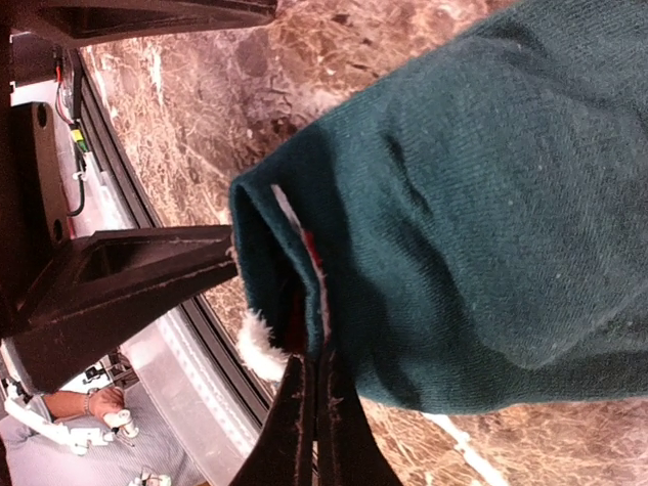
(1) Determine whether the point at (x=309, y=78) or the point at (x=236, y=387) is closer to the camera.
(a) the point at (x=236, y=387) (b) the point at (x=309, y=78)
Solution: b
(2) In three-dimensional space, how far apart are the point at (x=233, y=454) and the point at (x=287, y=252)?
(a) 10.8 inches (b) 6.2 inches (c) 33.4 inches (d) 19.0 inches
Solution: a
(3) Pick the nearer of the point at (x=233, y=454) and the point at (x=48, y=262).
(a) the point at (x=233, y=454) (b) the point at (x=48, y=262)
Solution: b
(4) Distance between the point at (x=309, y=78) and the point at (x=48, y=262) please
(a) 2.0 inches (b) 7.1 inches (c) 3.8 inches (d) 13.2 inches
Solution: c
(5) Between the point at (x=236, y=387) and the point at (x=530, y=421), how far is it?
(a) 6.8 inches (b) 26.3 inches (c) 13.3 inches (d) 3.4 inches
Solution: a
